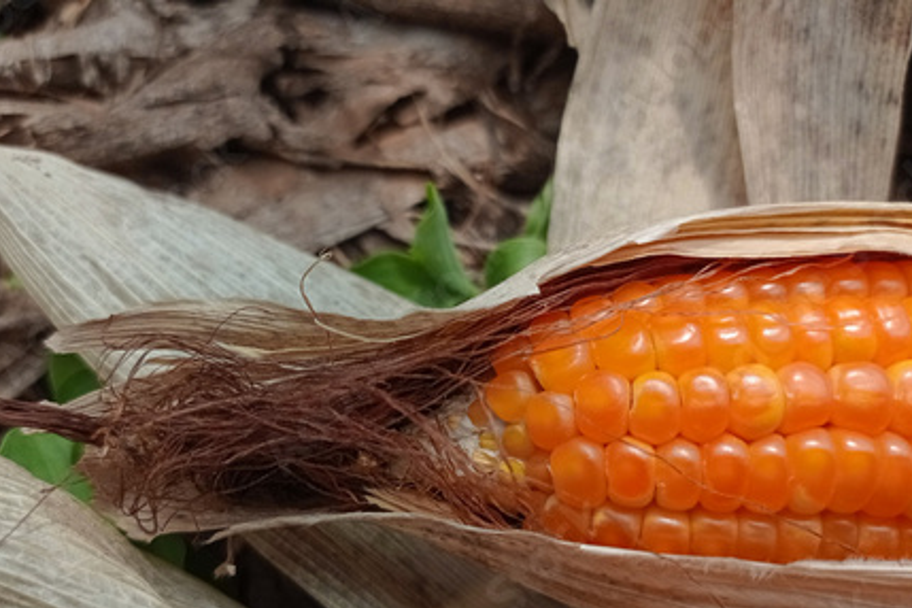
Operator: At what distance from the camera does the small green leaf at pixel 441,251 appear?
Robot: 20.5 cm from the camera.
